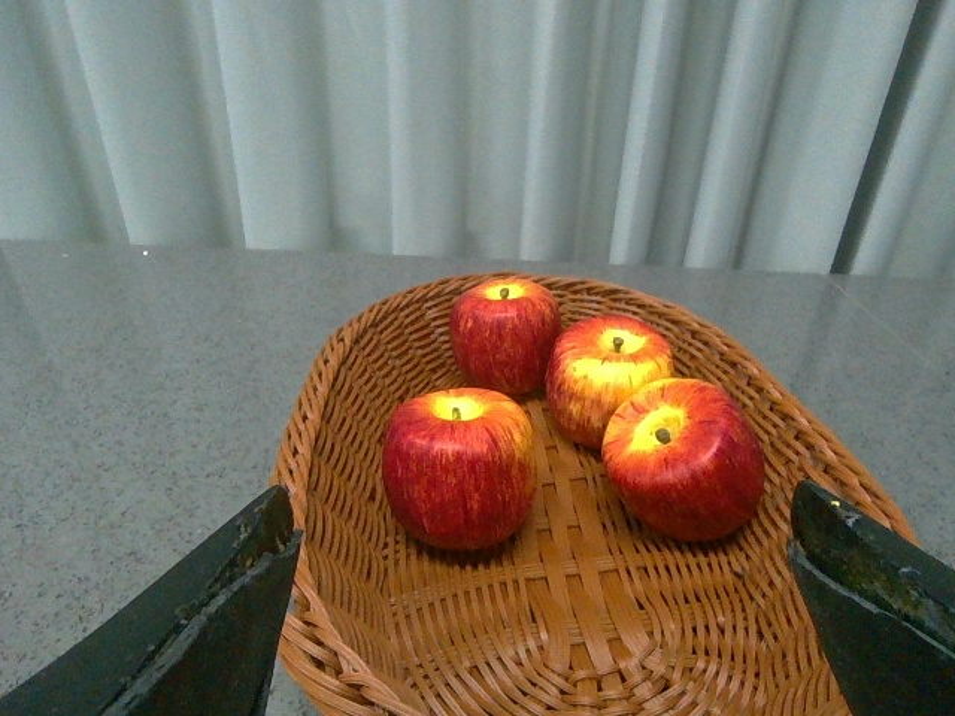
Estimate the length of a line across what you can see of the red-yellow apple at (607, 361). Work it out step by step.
Real span: about 7.3 cm
Opposite edges: (553, 417), (645, 324)
Span in pixels = sqrt((645 - 553)^2 + (417 - 324)^2) = 131 px
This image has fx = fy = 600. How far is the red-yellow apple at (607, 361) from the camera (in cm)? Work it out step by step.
Depth = focal length * real span / span in pixels = 600 * 7.3 / 131 = 33.4 cm
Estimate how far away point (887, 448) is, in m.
0.370
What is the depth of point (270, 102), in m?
0.588
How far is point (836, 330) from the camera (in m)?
0.520
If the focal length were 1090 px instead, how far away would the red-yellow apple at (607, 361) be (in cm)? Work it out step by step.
Depth = focal length * real span / span in pixels = 1090 * 7.3 / 131 = 60.7 cm
